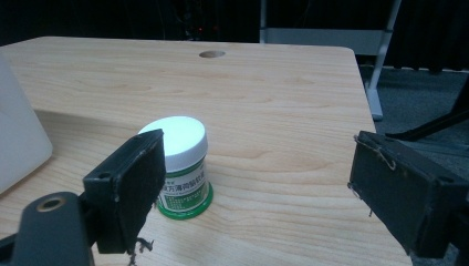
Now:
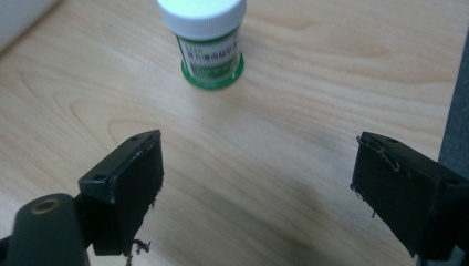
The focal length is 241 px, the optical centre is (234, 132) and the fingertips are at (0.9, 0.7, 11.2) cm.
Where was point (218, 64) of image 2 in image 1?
[190, 192]
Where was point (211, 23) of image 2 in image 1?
[180, 157]
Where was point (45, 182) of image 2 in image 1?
out of view
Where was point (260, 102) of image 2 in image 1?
[233, 223]
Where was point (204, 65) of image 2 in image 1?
[177, 195]
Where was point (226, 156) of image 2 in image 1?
out of view
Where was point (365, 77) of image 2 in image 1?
[318, 185]
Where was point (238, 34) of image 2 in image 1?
[204, 167]
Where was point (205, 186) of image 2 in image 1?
out of view
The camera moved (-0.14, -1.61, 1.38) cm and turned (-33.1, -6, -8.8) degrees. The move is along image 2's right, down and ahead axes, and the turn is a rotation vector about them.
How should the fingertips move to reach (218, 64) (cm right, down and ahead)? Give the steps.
Same point in image 1: (190, 192)
Lens distortion: small
With the camera's turn undone = (190, 192) rotated by (33.1, 6, 8.8) degrees = (218, 43)
Shift in y = 43 - 64 = -21 px
Pixels from centre = 43 - 132 = -89 px
Depth = (focal length * move down - pixels from centre * move ahead) / shift = (241 * (-1.61) - (-89) * 1.38) / (-21) = (-388.01 - (-122.82)) / (-21) = -265.19 / (-21) = 12.6 cm
Right of the camera = (x - centre x) * depth / focal length = (218 - 234) * 12.6 / 241 = -0.8 cm
Down from the camera = (y - centre y) * depth / focal length = (64 - 132) * 12.6 / 241 = -3.6 cm
Offset = (right, down, depth) - fingertips = (-0.8, -3.6, 12.6) - (0.9, 0.7, 11.2) = (-1.7, -4.3, 1.4) cm
Between the fingers? no
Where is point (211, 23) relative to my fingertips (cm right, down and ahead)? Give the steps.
Same point in image 1: (180, 157)
Lens distortion: small
With the camera's turn undone = (180, 157) rotated by (33.1, 6, 8.8) degrees = (210, 2)
Shift in y = 2 - 23 = -21 px
Pixels from centre = 2 - 132 = -130 px
Depth = (focal length * move down - pixels from centre * move ahead) / shift = (241 * (-1.61) - (-130) * 1.38) / (-21) = (-388.01 - (-179.4)) / (-21) = -208.61 / (-21) = 9.9 cm
Right of the camera = (x - centre x) * depth / focal length = (211 - 234) * 9.9 / 241 = -0.9 cm
Down from the camera = (y - centre y) * depth / focal length = (23 - 132) * 9.9 / 241 = -4.5 cm
Offset = (right, down, depth) - fingertips = (-0.9, -4.5, 9.9) - (0.9, 0.7, 11.2) = (-1.8, -5.2, -1.3) cm
Between the fingers? no
